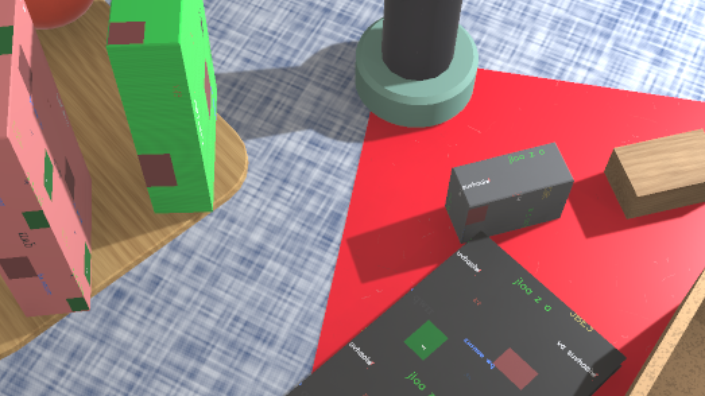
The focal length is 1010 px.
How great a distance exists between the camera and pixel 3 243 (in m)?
0.49

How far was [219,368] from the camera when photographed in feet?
2.10

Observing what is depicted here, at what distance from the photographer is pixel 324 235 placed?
0.69 meters

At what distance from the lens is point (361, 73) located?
0.72m

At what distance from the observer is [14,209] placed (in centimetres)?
46.6

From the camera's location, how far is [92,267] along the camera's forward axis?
582 mm

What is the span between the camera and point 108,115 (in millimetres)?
638

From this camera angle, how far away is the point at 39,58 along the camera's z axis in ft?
1.63

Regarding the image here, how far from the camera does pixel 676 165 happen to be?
0.69 meters
